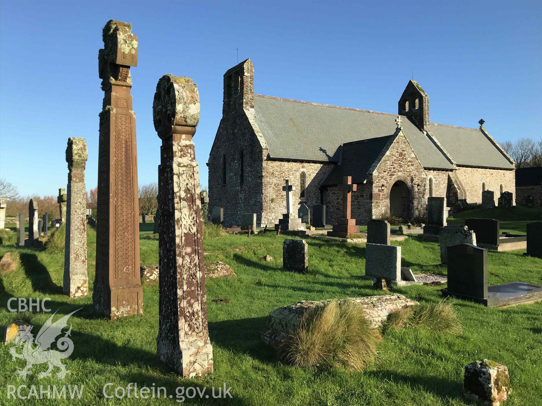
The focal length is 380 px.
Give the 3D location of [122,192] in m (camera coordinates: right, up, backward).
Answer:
(-2.40, 0.18, -6.08)

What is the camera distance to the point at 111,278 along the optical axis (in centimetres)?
588

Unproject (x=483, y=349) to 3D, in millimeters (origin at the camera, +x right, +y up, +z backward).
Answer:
(2920, -2016, -5172)

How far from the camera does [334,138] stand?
94.1 feet

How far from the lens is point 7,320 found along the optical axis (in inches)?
216

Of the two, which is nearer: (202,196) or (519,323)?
(519,323)

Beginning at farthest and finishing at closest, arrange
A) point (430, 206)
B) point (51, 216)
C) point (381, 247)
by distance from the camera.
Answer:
point (51, 216)
point (430, 206)
point (381, 247)

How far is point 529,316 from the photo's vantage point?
23.2ft

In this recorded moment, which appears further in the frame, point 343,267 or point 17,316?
point 343,267

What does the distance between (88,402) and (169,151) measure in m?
2.49

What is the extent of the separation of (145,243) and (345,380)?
9.63 metres

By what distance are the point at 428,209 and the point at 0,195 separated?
157 ft

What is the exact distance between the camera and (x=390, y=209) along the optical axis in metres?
30.7

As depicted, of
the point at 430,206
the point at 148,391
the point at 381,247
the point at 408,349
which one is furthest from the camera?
the point at 430,206

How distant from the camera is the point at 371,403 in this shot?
145 inches

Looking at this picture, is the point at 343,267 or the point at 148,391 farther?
the point at 343,267

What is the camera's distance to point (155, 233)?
53.7 feet

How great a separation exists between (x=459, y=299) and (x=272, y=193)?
1706cm

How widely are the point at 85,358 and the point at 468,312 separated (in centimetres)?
658

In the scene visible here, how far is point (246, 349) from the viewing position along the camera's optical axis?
4.75 meters

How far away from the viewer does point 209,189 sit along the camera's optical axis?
31.4 metres

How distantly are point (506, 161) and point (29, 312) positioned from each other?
41.5 meters

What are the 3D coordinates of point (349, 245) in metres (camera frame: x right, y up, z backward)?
(2.90, -1.58, -13.92)
